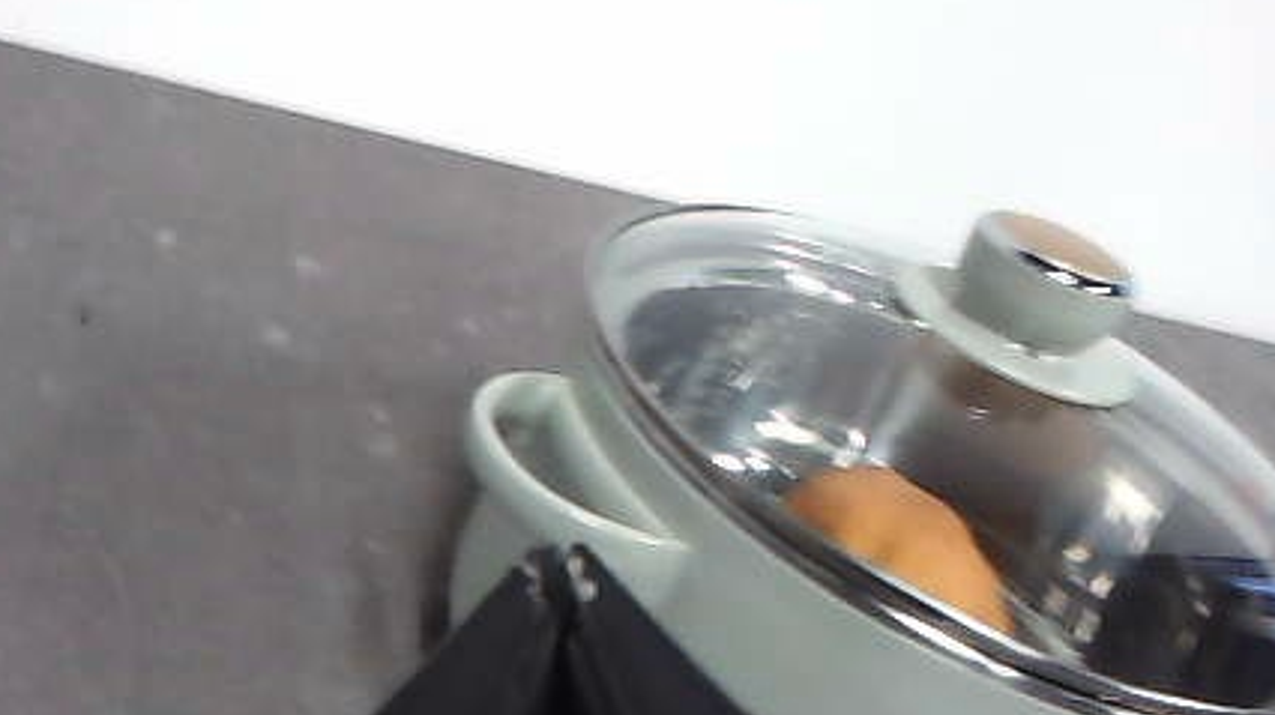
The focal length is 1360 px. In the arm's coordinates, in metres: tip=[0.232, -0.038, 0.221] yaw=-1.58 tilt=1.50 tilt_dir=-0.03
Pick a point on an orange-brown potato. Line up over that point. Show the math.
Orange-brown potato: pixel (872, 510)
Going straight down, the gripper lands: below the picture
Error right in the picture ≈ 0.135 m
Error up in the picture ≈ 0.231 m
Picture right, in the arm's axes = (cos(yaw), sin(yaw)) = (cos(-1.58), sin(-1.58)) = (-0.009, -1.000)
Picture up, in the arm's axes = (-sin(yaw), cos(yaw)) = (1.000, -0.009)
Move = error right × picture right + error up × picture up = 0.135 × (-0.009, -1.000) + 0.231 × (1.000, -0.009) = (0.230, -0.137) m
New position = tip + move = (0.232, -0.038) + (0.230, -0.137) = (0.462, -0.175) m
Distance to move = √(0.230² + (-0.137)²) = 0.268 m
Lined up before the move (within 0.02 m)? 0.268 ≥ 0.02, so no
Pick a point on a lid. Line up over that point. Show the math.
Lid: pixel (1183, 566)
Going straight down, the gripper lands: below the picture
Error right in the picture ≈ 0.242 m
Error up in the picture ≈ 0.246 m
Picture right, in the arm's axes = (cos(yaw), sin(yaw)) = (cos(-1.58), sin(-1.58)) = (-0.009, -1.000)
Picture up, in the arm's axes = (-sin(yaw), cos(yaw)) = (1.000, -0.009)
Move = error right × picture right + error up × picture up = 0.242 × (-0.009, -1.000) + 0.246 × (1.000, -0.009) = (0.244, -0.244) m
New position = tip + move = (0.232, -0.038) + (0.244, -0.244) = (0.476, -0.282) m
Distance to move = √(0.244² + (-0.244)²) = 0.345 m
Lined up before the move (within 0.02 m)? 0.345 ≥ 0.02, so no
